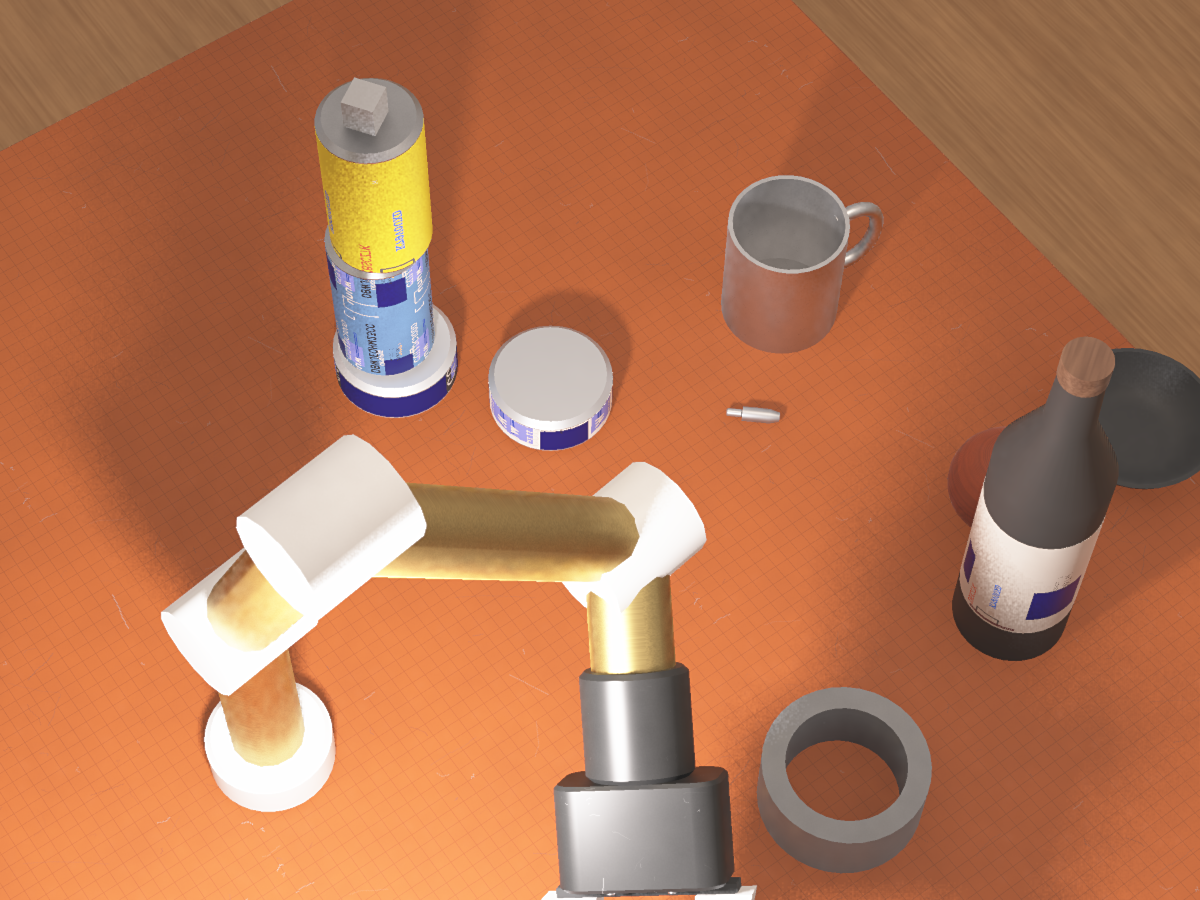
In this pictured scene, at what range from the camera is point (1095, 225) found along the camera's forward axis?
2.787m

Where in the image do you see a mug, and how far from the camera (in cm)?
(789,240), 179.8 cm

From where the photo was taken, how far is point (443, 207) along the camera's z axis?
6.048 feet

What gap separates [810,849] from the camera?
1559mm

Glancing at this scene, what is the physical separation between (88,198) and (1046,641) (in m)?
0.757

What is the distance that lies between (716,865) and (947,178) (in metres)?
0.679

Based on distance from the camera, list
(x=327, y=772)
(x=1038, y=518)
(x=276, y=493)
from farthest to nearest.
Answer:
(x=327, y=772)
(x=1038, y=518)
(x=276, y=493)

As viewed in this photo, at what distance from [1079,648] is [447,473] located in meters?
0.438

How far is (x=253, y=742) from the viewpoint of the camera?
5.064 feet

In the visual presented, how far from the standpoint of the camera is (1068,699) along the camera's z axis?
1.642 meters

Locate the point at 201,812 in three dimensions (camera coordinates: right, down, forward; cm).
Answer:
(-25.1, 22.8, 159.5)

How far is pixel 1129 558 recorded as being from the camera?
1.696 metres

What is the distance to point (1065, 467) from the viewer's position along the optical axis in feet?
4.839

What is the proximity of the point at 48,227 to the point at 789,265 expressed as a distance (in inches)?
21.08

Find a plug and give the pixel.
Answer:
(755, 414)

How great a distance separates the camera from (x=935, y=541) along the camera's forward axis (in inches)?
67.00

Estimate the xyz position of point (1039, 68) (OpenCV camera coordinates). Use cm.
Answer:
(50.4, -43.7, 290.3)

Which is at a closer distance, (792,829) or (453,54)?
(792,829)

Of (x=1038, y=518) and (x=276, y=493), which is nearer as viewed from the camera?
(x=276, y=493)
